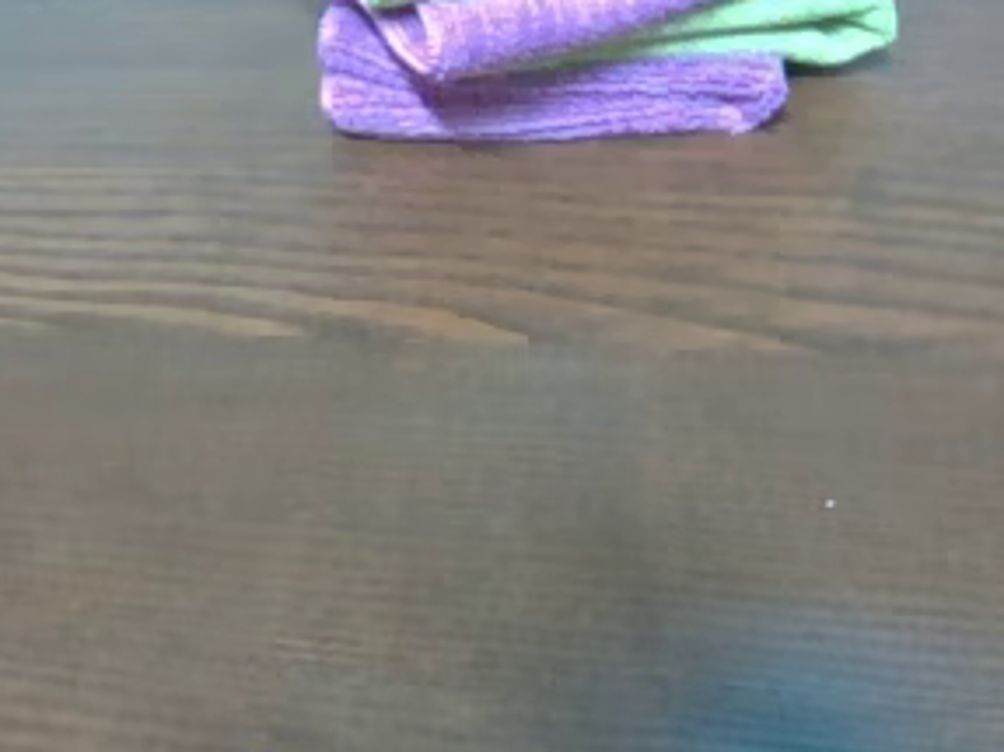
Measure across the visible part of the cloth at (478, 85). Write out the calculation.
Actual size ≈ 14.2 cm
Opposite edges: (323, 68), (767, 119)
Size in pixels = sqrt((767 - 323)^2 + (119 - 68)^2) = 447 px
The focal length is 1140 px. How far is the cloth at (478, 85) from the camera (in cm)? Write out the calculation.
Depth = focal length * actual size / size in pixels = 1140 * 14.2 / 447 = 36.2 cm
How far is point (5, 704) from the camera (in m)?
0.250
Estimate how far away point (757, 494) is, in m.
0.271
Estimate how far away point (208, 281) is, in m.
0.337
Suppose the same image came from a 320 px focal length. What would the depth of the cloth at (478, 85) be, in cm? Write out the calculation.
Depth = focal length * actual size / size in pixels = 320 * 14.2 / 447 = 10.2 cm
